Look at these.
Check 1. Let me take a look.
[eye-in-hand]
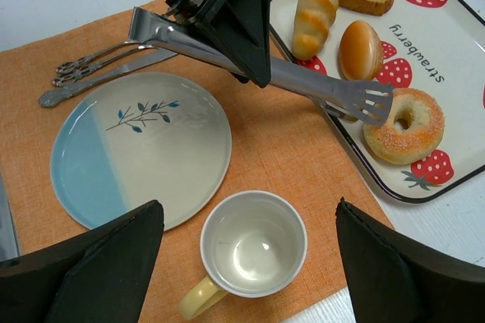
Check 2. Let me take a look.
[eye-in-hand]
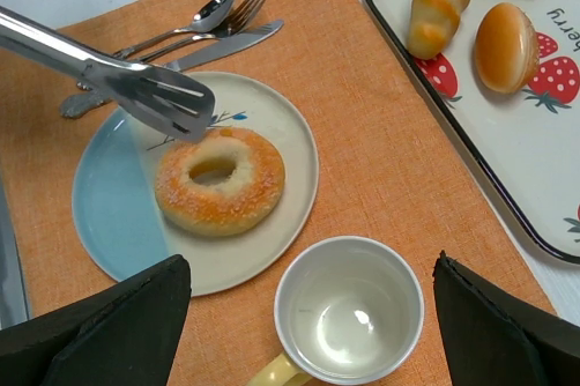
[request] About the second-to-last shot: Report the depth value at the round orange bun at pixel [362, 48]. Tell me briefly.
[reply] Its depth is about 383 mm.
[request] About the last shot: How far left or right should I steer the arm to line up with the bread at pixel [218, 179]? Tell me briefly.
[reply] It's 85 mm left.
